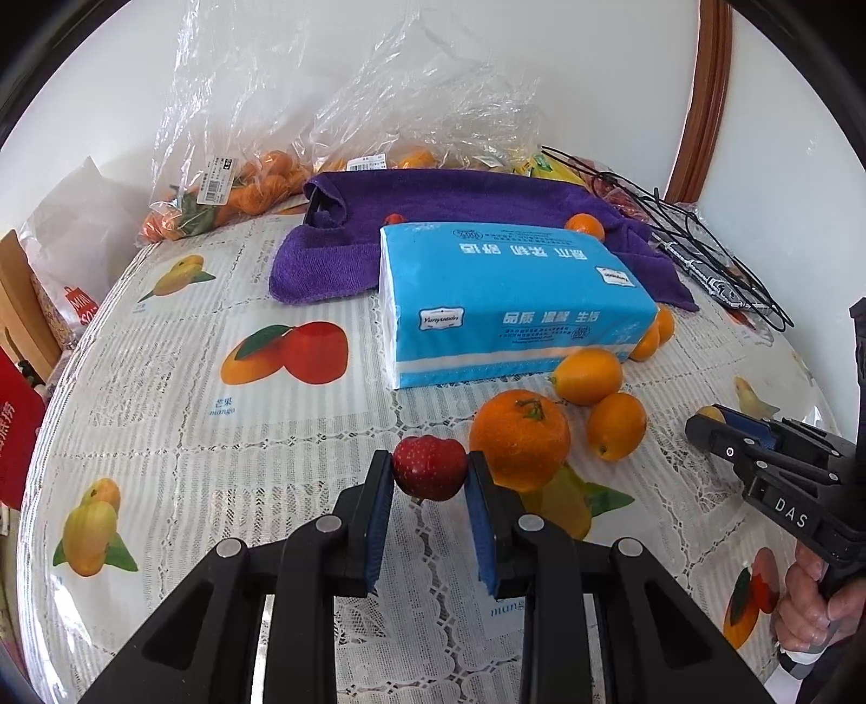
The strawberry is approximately 2.5 centimetres in width.
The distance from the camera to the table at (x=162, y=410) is 15.5 centimetres.
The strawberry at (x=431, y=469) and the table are 17.2 centimetres apart.
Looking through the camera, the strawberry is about 10.3 centimetres away.
